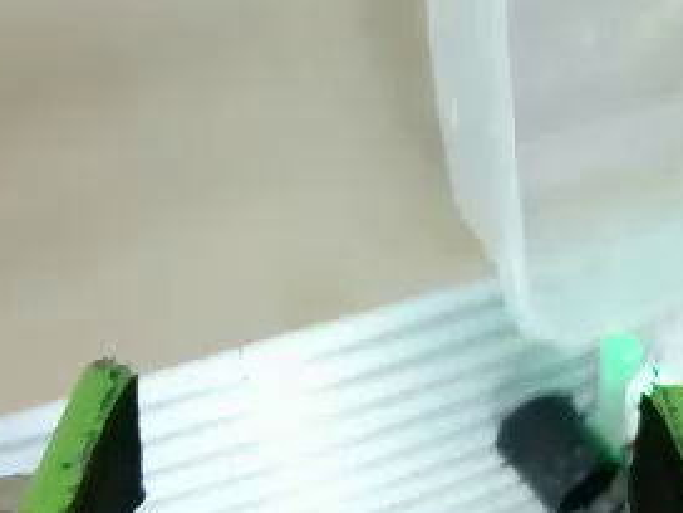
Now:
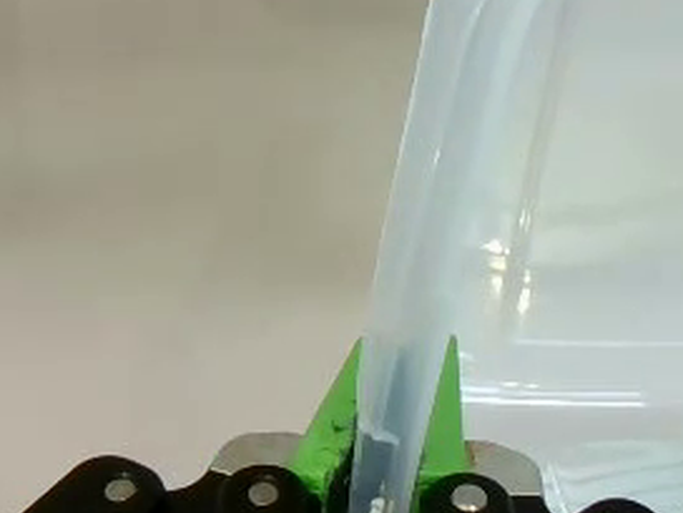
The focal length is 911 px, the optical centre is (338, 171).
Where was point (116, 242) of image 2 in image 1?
out of view
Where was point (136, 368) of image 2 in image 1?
out of view
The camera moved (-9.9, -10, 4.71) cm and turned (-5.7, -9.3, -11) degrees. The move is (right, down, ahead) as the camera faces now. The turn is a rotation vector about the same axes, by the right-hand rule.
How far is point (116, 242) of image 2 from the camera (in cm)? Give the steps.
Same point in image 1: out of view, so can't triangulate
Estimated depth: about 32.0 cm
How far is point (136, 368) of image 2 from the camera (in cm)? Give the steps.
Same point in image 1: out of view, so can't triangulate
Estimated depth: about 35.1 cm
